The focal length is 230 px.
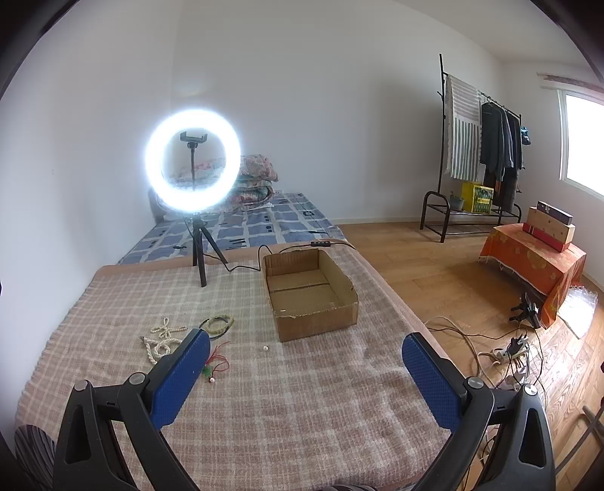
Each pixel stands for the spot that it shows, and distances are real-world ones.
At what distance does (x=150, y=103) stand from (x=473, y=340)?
2.14 meters

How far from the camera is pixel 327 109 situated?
1.55 meters

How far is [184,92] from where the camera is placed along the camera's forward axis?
1248 millimetres

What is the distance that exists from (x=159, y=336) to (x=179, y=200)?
35.3cm

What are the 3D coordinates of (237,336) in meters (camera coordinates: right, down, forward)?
(-0.133, 0.147, 0.437)

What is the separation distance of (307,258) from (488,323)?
37.51 inches

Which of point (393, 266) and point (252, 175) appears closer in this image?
point (252, 175)

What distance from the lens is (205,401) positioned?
0.988 feet

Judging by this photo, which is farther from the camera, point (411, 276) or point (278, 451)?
point (411, 276)

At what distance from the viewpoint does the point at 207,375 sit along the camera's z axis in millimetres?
348

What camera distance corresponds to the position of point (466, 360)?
67.6 centimetres

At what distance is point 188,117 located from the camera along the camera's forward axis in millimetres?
435

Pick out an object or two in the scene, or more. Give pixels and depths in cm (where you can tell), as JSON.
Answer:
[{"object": "bangles", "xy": [218, 323]}, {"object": "clothes rack", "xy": [443, 138], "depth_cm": 147.2}, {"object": "orange-covered table", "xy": [535, 257]}, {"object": "box", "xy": [309, 294], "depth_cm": 55.5}, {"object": "loose pearl", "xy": [266, 348], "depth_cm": 40.8}]

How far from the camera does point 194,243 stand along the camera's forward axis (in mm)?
655

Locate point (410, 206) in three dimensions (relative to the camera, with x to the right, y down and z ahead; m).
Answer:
(1.050, -0.558, 2.084)

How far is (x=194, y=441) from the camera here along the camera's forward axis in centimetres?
23.4

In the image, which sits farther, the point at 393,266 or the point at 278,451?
the point at 393,266

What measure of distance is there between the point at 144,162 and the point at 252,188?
2.287ft
